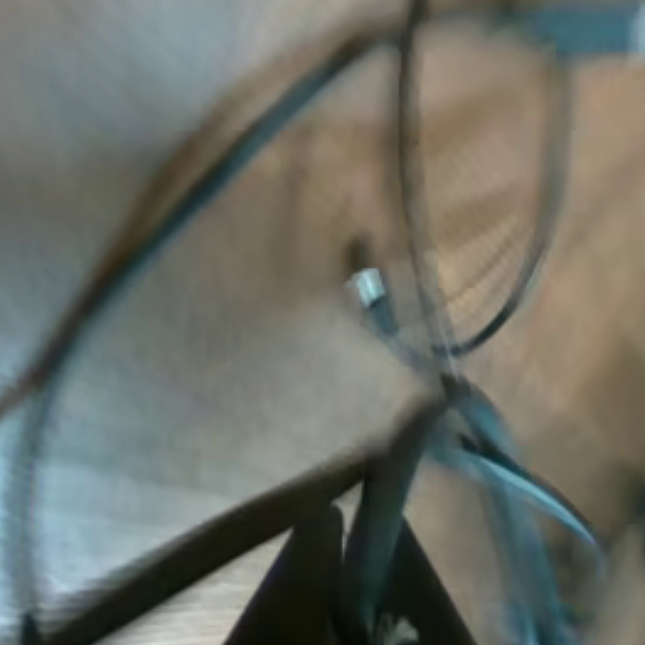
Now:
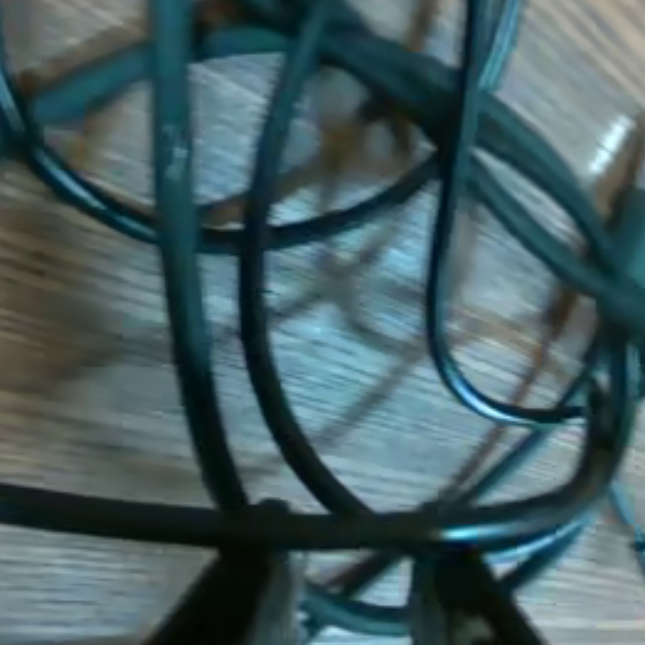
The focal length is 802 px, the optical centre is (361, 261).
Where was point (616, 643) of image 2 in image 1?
hidden
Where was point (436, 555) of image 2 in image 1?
on the gripper
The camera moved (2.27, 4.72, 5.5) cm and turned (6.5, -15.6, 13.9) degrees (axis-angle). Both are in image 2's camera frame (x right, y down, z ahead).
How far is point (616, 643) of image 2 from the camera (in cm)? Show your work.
In image 1: hidden, so can't triangulate
Depth by eye ≈ 23.6 cm
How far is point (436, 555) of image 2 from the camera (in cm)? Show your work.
In image 1: it moves with the camera, so can't triangulate
Depth by eye ≈ 7.8 cm
